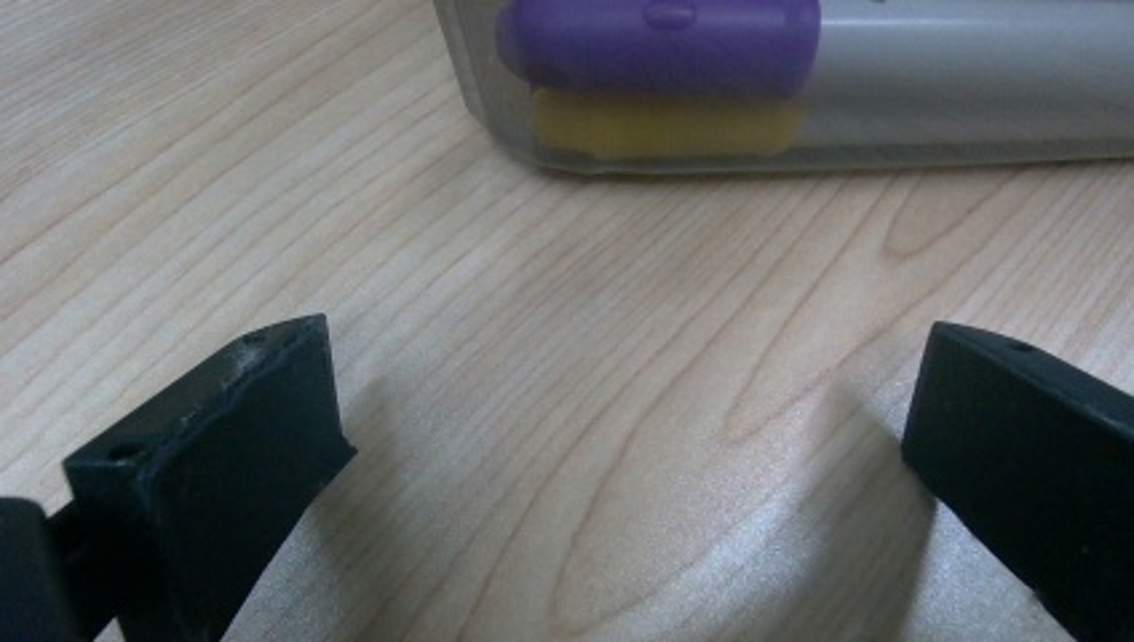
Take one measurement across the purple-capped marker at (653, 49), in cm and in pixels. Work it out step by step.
Physical span ≈ 4.9 cm
Edge pixels: (498, 49), (814, 49)
Apparent span = 814 − 498 = 316 px
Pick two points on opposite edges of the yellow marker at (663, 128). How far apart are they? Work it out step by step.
Physical span ≈ 4.9 cm
Edge pixels: (535, 122), (796, 135)
Apparent span = √((796 − 535)² + (135 − 122)²) = 261 px
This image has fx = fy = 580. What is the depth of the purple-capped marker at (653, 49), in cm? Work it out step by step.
Distance from the camera = focal length × physical span ÷ apparent span = 580 × 4.9 ÷ 316 = 9.0 cm
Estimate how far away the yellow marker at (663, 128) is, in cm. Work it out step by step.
Distance from the camera = focal length × physical span ÷ apparent span = 580 × 4.9 ÷ 261 = 10.9 cm
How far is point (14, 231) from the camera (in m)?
0.11
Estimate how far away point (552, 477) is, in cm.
9.6
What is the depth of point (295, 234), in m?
0.11
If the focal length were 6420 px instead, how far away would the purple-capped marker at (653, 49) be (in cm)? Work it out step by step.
Distance from the camera = focal length × physical span ÷ apparent span = 6420 × 4.9 ÷ 316 = 99.6 cm
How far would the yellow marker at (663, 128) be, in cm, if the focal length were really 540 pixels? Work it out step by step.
Distance from the camera = focal length × physical span ÷ apparent span = 540 × 4.9 ÷ 261 = 10.1 cm
